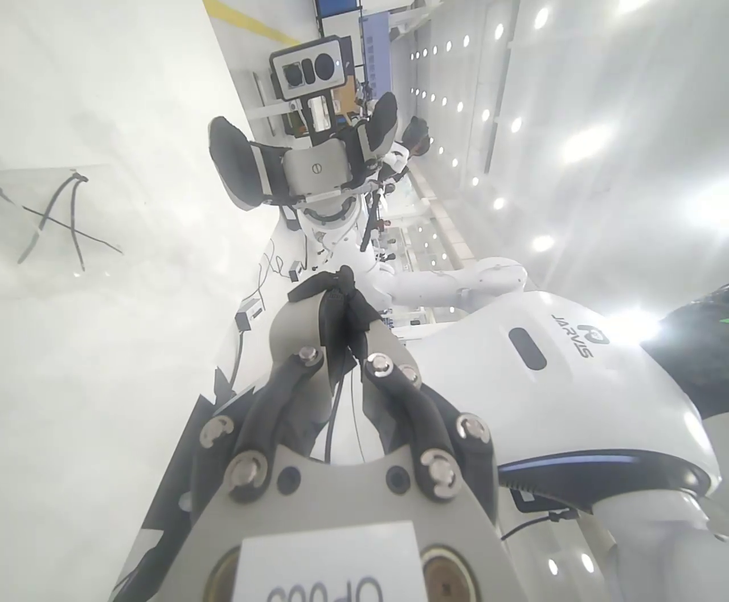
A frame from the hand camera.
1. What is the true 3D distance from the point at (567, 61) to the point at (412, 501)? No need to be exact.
5692 mm
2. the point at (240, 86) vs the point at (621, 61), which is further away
The point at (621, 61)
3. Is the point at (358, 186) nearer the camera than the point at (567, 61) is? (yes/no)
Yes
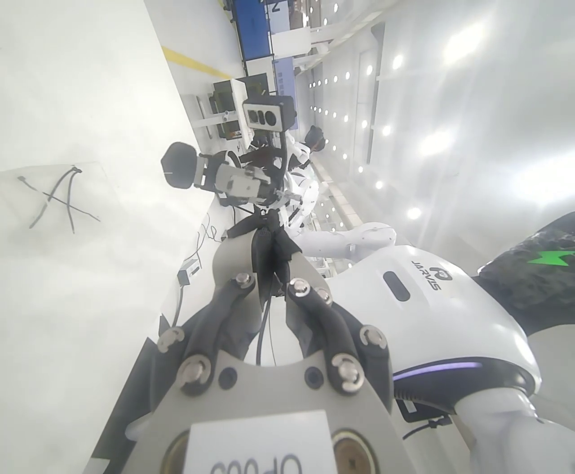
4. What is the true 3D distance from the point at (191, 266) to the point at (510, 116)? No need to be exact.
4702 mm
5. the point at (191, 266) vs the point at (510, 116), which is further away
The point at (510, 116)
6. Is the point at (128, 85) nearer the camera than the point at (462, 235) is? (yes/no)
Yes
